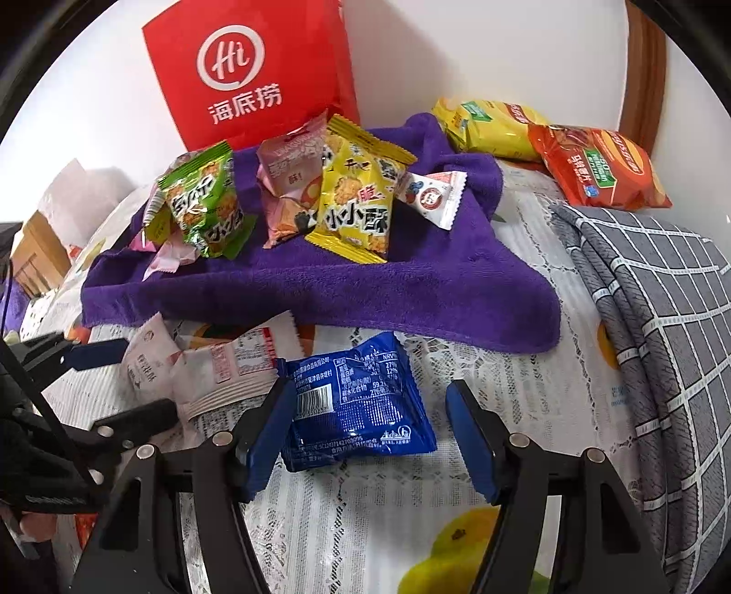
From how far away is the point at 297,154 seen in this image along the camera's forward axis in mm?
151

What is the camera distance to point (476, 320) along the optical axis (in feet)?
0.411

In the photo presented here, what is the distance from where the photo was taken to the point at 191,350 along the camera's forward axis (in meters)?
0.131

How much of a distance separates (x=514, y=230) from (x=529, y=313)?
0.094 meters

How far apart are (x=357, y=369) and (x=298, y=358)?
35 millimetres

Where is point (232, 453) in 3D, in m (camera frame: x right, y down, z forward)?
(-0.040, 0.042, 0.067)

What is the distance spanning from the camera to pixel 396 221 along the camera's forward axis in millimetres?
185

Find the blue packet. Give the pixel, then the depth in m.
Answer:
(351, 401), 0.105 m

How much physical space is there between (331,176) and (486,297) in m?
0.107

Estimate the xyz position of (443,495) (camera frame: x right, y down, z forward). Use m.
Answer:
(0.030, 0.077, 0.096)

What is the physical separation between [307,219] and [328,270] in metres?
0.086

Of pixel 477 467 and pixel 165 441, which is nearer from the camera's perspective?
pixel 477 467

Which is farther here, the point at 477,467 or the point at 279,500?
the point at 279,500

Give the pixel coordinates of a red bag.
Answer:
(255, 68)

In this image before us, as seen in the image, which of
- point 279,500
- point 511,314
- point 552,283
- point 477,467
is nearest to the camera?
point 477,467

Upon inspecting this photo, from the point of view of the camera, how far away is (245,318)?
0.146m

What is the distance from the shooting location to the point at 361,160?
0.138 metres

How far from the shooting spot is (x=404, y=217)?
18.4 centimetres

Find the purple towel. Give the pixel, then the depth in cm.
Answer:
(365, 292), 12.7 cm

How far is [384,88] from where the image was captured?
0.309 m
